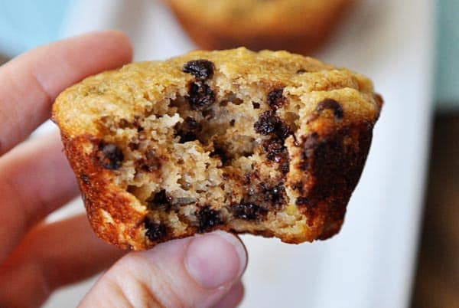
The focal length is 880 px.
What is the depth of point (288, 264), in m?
0.260
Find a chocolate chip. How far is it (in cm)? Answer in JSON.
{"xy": [249, 211], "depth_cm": 18.6}
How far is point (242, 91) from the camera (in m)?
0.185
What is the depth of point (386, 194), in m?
0.257
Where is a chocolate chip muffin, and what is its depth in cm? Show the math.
Pixel: (218, 145)
Endpoints: (66, 154), (369, 138)
Apparent size = sqrt((369 - 66)**2 + (154 - 138)**2) = 303 px
True size ~ 6.3 cm
Depth = focal length * true size / apparent size = 880 * 6.3 / 303 = 18.3 cm
